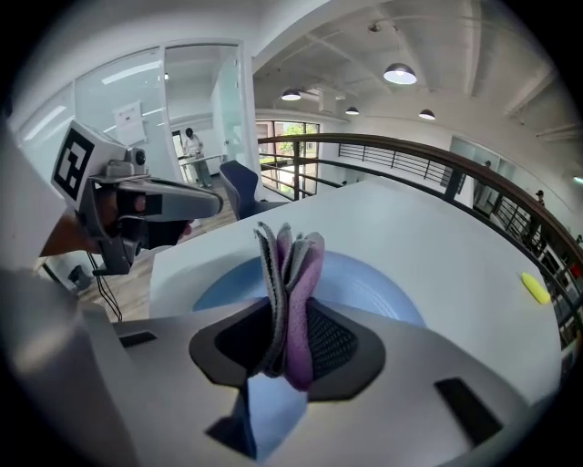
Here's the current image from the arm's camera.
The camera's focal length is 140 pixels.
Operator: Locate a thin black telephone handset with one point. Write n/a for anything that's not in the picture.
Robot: n/a
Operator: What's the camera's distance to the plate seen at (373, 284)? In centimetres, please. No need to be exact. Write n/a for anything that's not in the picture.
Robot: 15 centimeters
